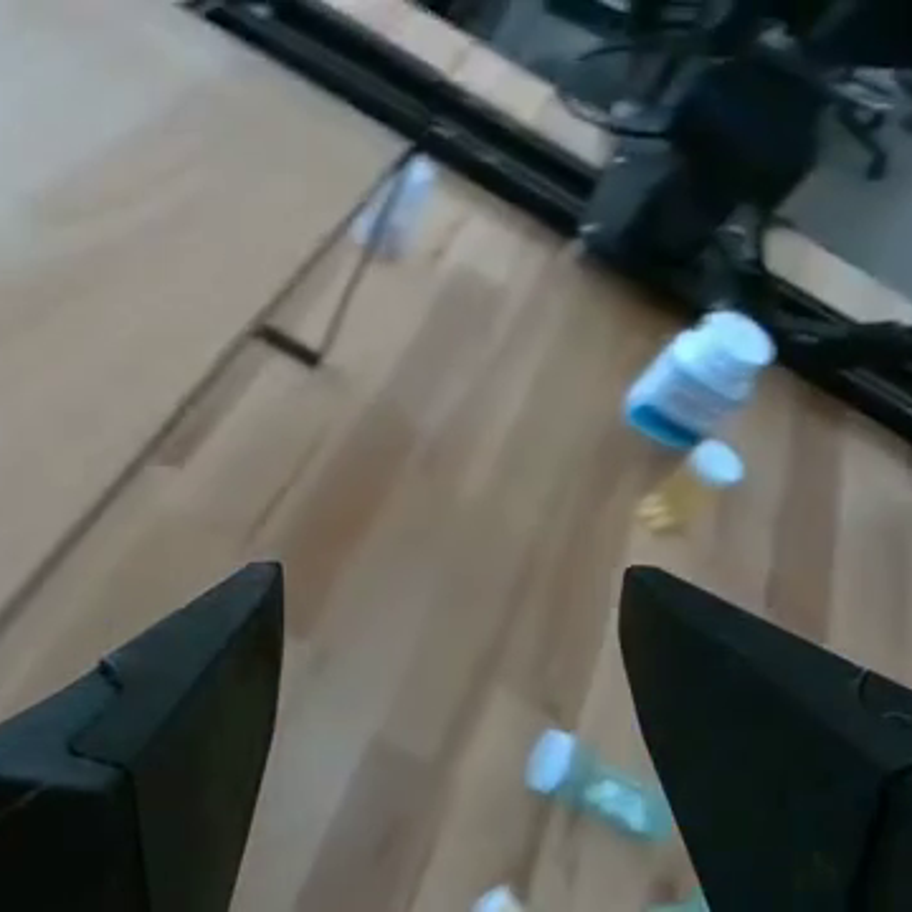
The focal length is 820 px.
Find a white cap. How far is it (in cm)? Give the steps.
Location: (553, 748)
Edges: (542, 791), (557, 729)
Apparent size = sqrt((557 - 542)^2 + (791 - 729)^2) = 64 px
Actual size ≈ 2.8 cm
Depth = focal length * actual size / apparent size = 820 * 2.8 / 64 = 35.9 cm
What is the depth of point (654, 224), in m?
0.576
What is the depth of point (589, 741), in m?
0.388
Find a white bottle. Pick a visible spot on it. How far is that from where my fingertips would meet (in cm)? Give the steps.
Where the fingertips would meet: pixel (468, 605), depth ≈ 11.0 cm
White bottle: pixel (695, 383), depth ≈ 47.6 cm
Ahead = object depth - fingertip depth = 47.6 - 11.0 = 36.6 cm
Right of the fingertips ≈ 16.6 cm
Down from the fingertips ≈ -6.5 cm
Total distance = sqrt(ahead^2 + right^2 + down^2) = sqrt(36.6^2 + 16.6^2 + (-6.5)^2) = 40.7 cm
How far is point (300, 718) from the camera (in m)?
0.350
